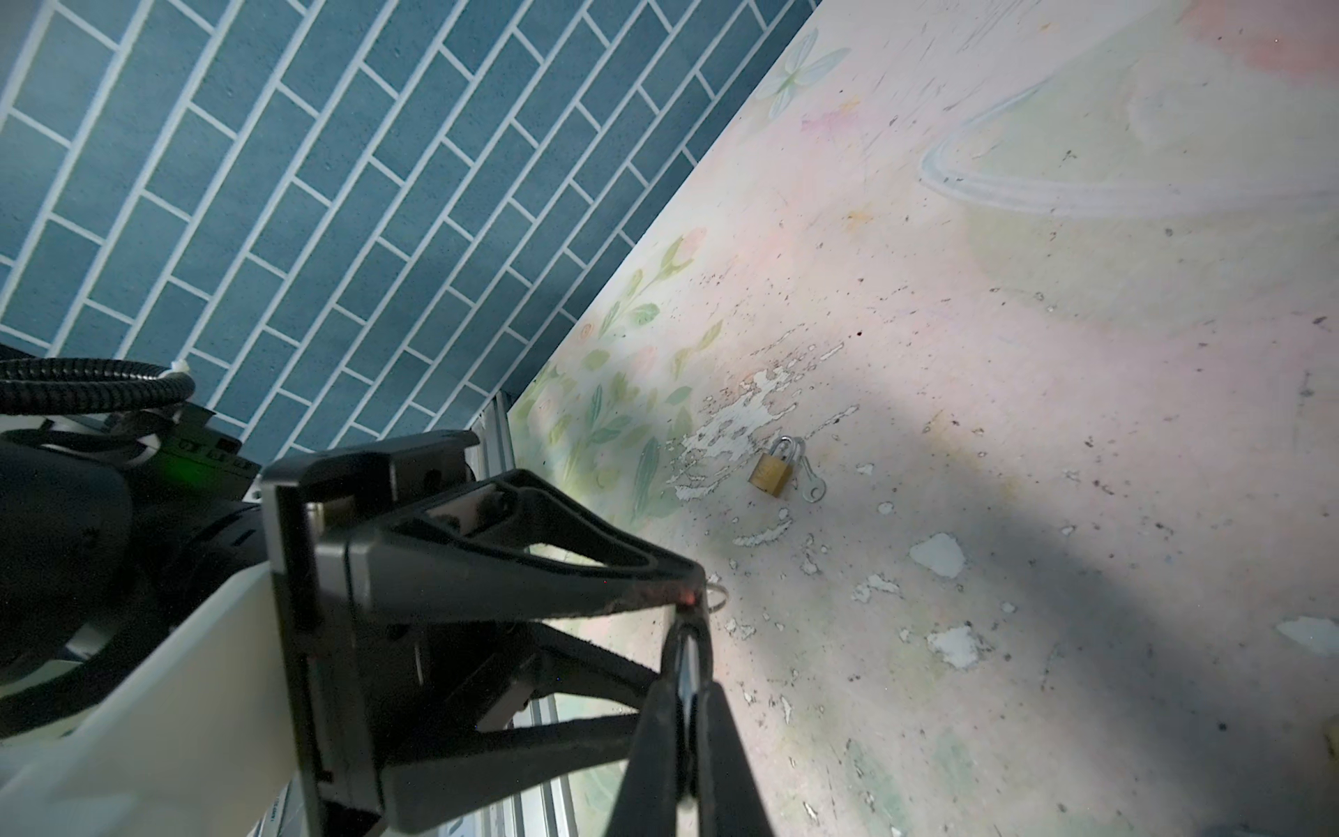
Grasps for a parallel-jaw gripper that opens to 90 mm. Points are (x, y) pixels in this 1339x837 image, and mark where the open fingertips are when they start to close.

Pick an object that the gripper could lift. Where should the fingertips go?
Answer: [[764, 520], [779, 436]]

